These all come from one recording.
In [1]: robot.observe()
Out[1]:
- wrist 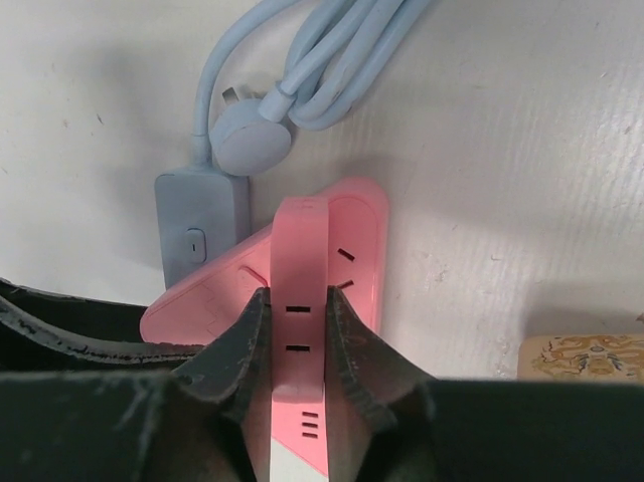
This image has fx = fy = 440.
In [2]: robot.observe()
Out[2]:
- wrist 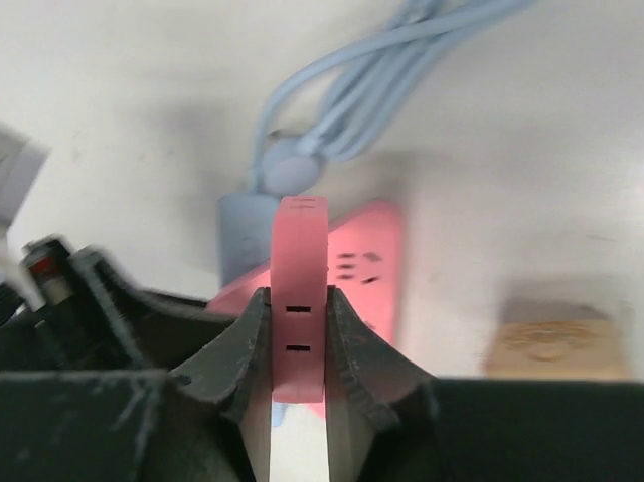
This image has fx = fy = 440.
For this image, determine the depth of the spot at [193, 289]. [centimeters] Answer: 36.6 centimetres
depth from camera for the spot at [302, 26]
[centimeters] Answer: 26.9 centimetres
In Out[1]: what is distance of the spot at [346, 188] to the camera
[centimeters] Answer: 17.8 centimetres
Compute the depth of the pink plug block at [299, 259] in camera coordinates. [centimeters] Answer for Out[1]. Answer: 12.9 centimetres
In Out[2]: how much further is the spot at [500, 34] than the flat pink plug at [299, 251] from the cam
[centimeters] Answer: 8.5 centimetres
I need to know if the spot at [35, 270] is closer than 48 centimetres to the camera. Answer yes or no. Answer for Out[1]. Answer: yes
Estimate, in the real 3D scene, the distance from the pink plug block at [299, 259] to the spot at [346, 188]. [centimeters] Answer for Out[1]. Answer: 5.9 centimetres
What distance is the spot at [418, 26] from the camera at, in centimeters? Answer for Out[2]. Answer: 22.2 centimetres
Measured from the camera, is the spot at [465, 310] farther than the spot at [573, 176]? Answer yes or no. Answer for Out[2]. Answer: yes
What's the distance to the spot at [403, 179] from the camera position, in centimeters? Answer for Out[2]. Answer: 25.8 centimetres
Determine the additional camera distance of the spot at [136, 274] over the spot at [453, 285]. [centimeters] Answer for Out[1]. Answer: 9.7 centimetres
